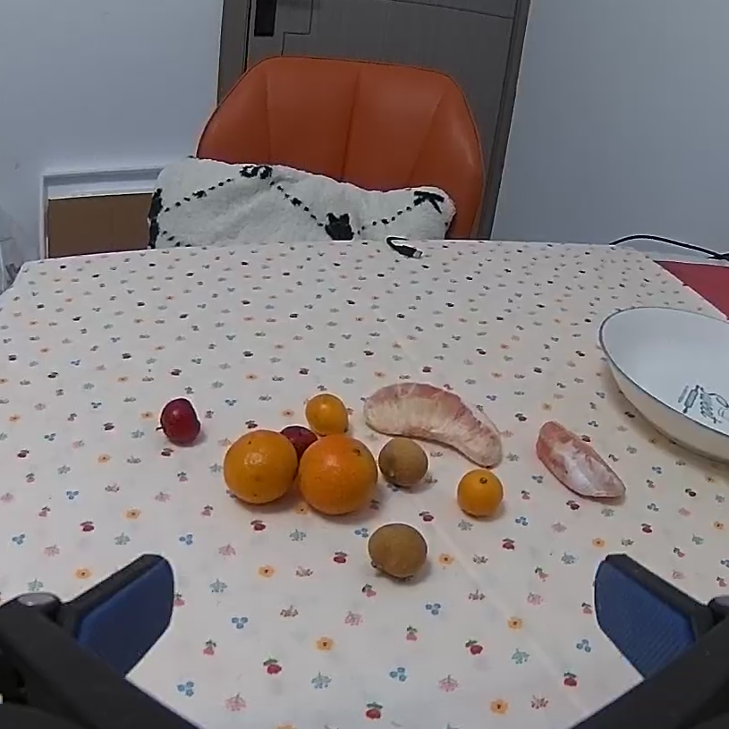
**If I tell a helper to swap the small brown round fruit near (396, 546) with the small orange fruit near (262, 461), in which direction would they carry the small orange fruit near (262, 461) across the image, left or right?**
Right

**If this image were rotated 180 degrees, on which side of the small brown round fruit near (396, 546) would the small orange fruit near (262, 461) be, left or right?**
Right

